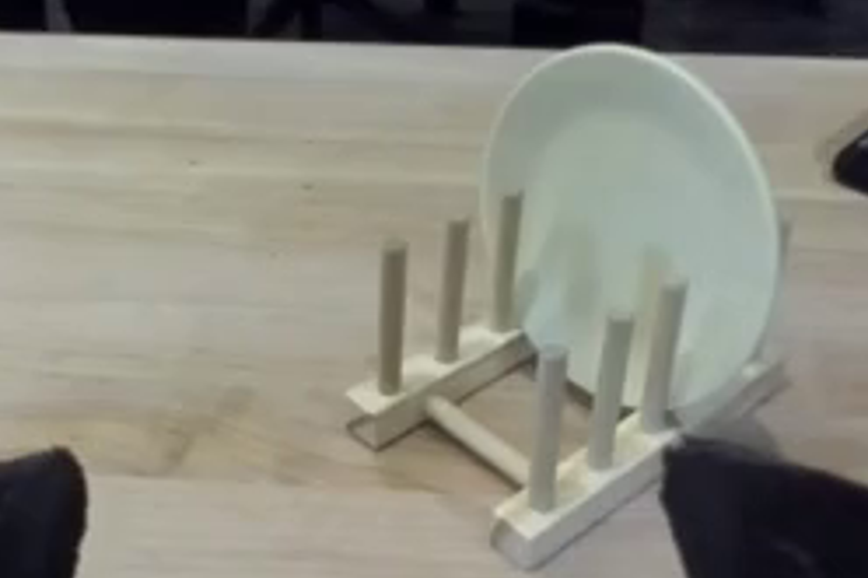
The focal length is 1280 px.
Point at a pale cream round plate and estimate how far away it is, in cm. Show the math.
Pixel: (624, 155)
Edge pixels: (570, 55), (700, 407)
Apparent size = sqrt((700 - 570)^2 + (407 - 55)^2) = 375 px
Actual size ≈ 11.3 cm
Depth = focal length * actual size / apparent size = 1280 * 11.3 / 375 = 38.6 cm
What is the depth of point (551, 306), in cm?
42.8
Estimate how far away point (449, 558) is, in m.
0.380
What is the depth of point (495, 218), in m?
0.433
